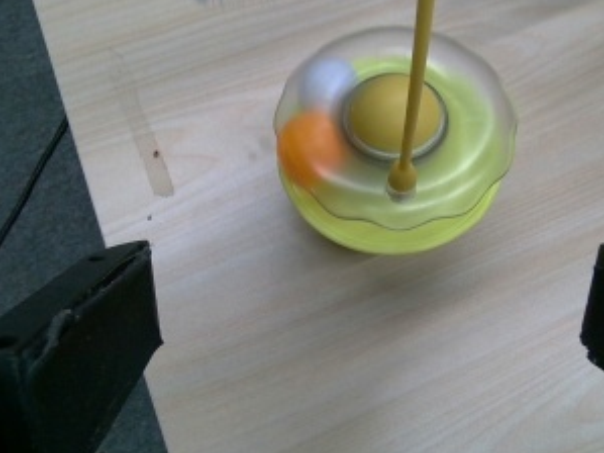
Q: Does the orange ball fit in 5cm of space side to side? Yes or no?
A: yes
